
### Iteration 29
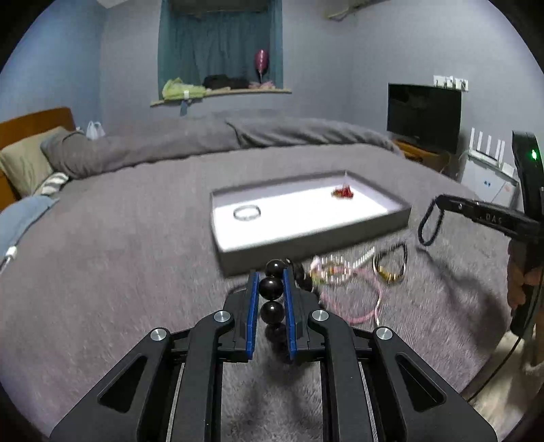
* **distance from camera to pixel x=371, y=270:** 8.8 inches

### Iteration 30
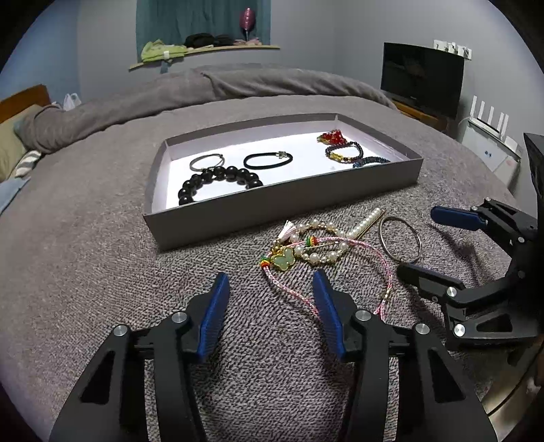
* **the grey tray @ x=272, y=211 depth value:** 6.2 inches
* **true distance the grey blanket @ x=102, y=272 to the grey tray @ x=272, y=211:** 5.9 inches
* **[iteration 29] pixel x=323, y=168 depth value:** 22.3 inches
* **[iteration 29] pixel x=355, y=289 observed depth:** 7.9 inches
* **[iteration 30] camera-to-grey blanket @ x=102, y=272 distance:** 5.0 inches
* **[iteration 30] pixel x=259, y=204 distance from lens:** 5.9 inches
